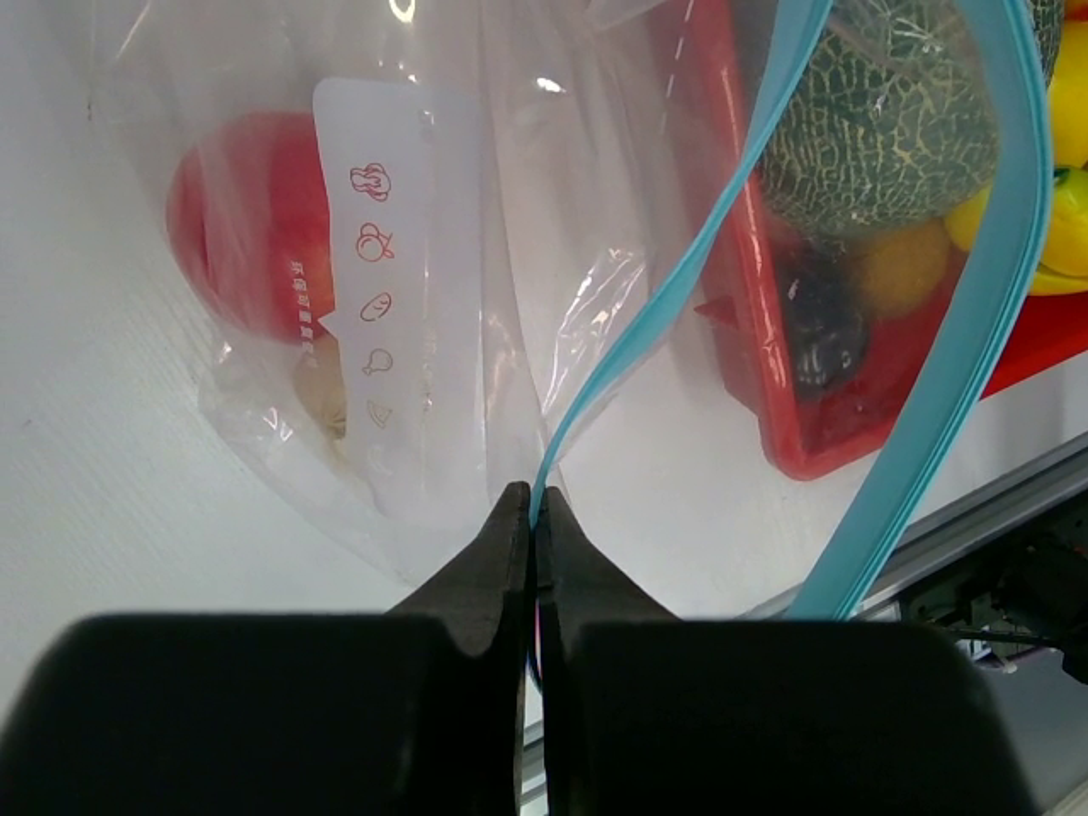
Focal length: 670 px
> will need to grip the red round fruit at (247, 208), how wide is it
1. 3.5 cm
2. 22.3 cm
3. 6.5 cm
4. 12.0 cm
3
